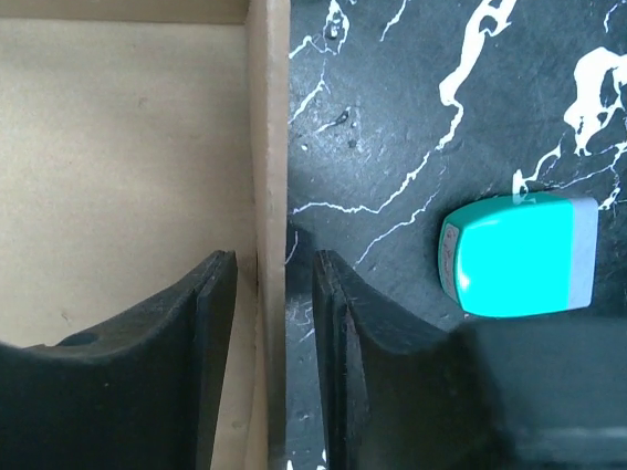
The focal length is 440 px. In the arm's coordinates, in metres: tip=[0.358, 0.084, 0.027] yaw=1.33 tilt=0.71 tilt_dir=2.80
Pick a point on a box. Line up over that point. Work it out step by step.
Box: at (115, 105)
Going straight down, the gripper lands at: (271, 257)
Gap right in the image ≈ -0.052 m
Gap up in the image ≈ 0.051 m
Image right, in the arm's axes = (cos(yaw), sin(yaw)) = (cos(1.33), sin(1.33)) = (0.238, 0.971)
Image up, in the arm's axes = (-sin(yaw), cos(yaw)) = (-0.971, 0.238)
Move = gap right × image right + gap up × image up = -0.052 × (0.238, 0.971) + 0.051 × (-0.971, 0.238) = (-0.062, -0.038) m
New position = tip + move = (0.358, 0.084) + (-0.062, -0.038) = (0.296, 0.046) m
Distance to move = √((-0.062)² + (-0.038)²) = 0.073 m
Lined up before the move (within 0.02 m)? 0.073 ≥ 0.02, so no
